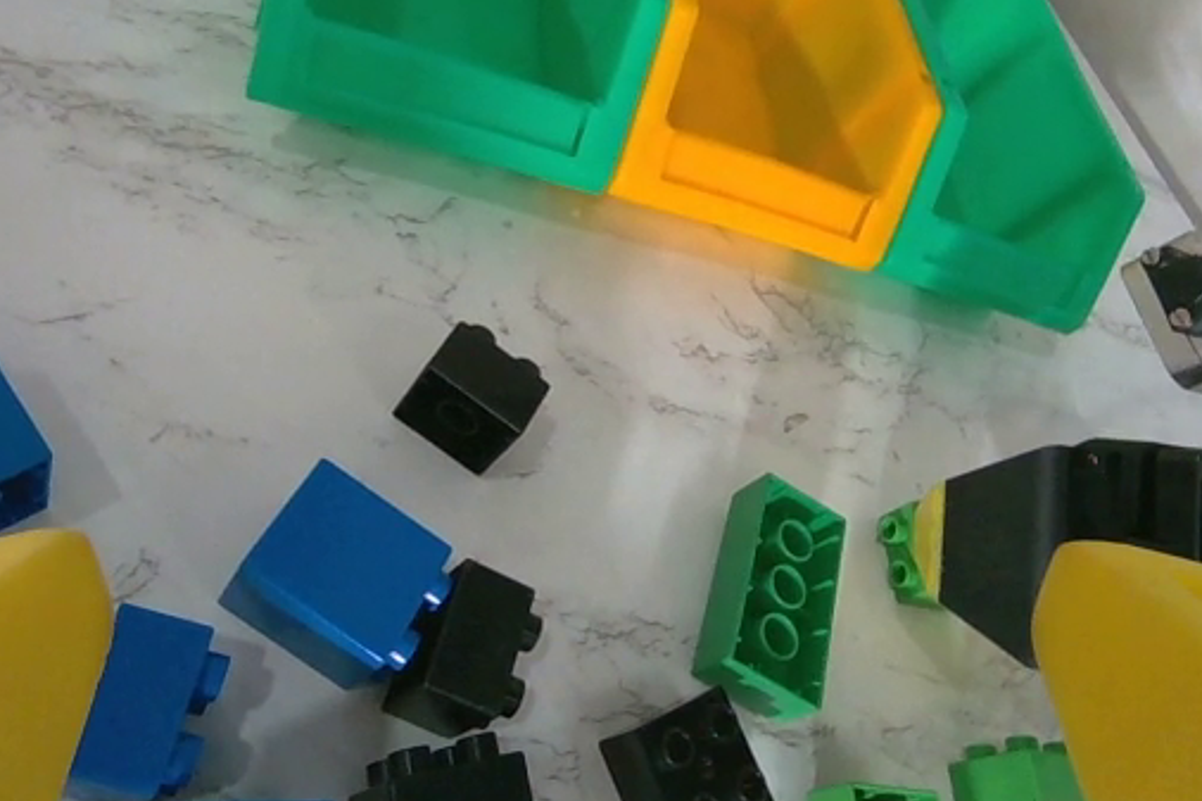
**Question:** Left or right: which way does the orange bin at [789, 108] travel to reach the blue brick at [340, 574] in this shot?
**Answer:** left

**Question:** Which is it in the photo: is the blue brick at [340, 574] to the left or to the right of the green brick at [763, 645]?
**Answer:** left

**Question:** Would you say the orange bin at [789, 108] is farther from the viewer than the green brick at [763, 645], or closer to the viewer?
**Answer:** farther

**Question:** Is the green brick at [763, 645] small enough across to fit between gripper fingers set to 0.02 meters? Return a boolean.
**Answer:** false

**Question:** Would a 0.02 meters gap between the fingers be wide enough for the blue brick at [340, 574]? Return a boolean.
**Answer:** false

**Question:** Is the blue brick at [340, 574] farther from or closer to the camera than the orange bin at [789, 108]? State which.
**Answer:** closer

